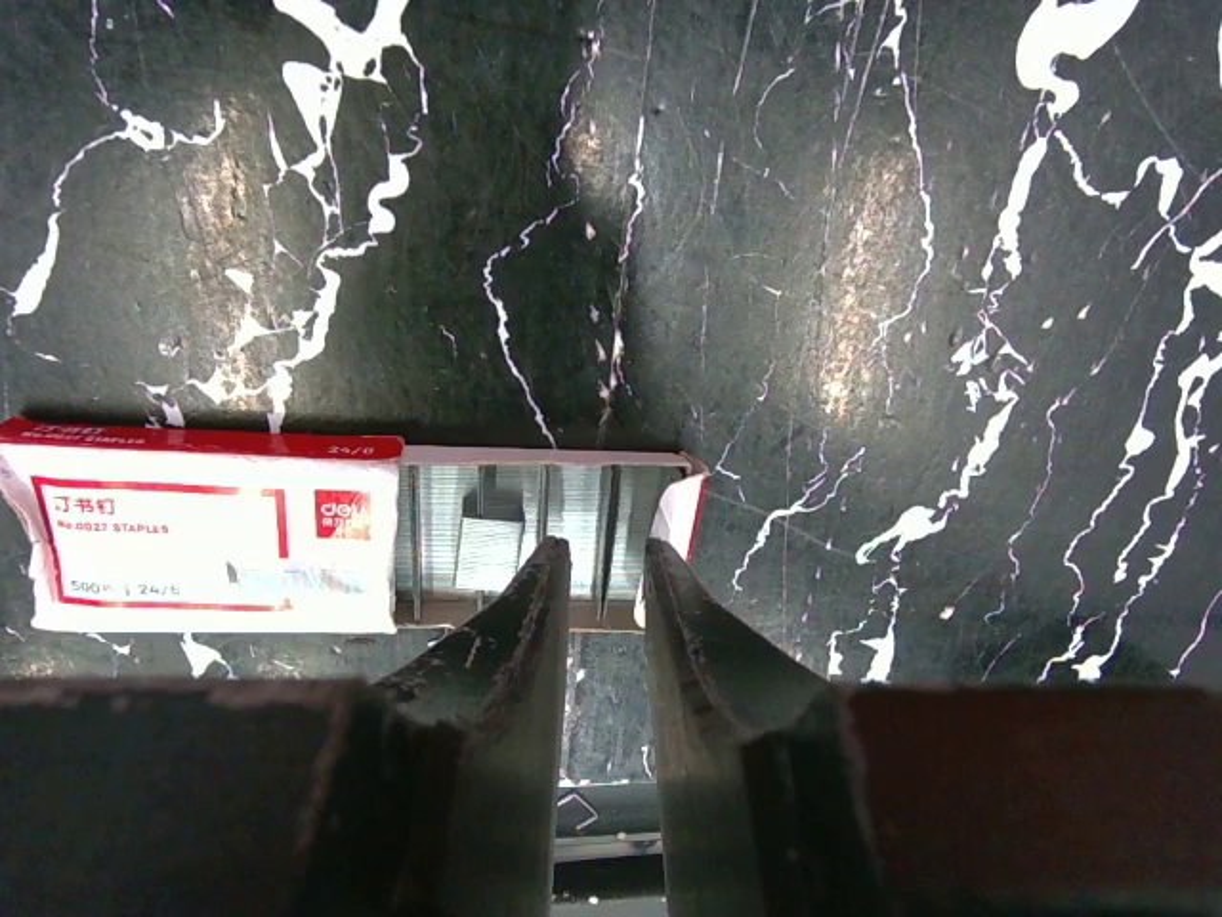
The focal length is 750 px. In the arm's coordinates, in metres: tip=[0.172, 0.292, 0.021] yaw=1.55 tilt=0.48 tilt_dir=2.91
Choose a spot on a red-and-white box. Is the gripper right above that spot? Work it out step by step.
Red-and-white box: pixel (163, 530)
Where the gripper would land: (605, 543)
Error right in the image ≈ -0.082 m
Error up in the image ≈ 0.013 m
Image right, in the arm's axes = (cos(yaw), sin(yaw)) = (cos(1.55), sin(1.55)) = (0.021, 1.000)
Image up, in the arm's axes = (-sin(yaw), cos(yaw)) = (-1.000, 0.021)
Move = error right × image right + error up × image up = -0.082 × (0.021, 1.000) + 0.013 × (-1.000, 0.021) = (-0.015, -0.082) m
Target = tip + move = (0.172, 0.292) + (-0.015, -0.082) = (0.157, 0.210) m
Distance to move = √((-0.015)² + (-0.082)²) = 0.083 m
Lined up (within 0.02 m)? 0.083 ≥ 0.02, so no
